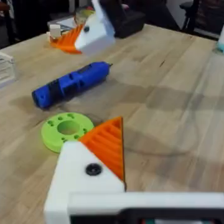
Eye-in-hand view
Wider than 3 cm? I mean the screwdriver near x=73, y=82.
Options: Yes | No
Yes
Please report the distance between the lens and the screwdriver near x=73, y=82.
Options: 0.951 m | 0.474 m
0.474 m
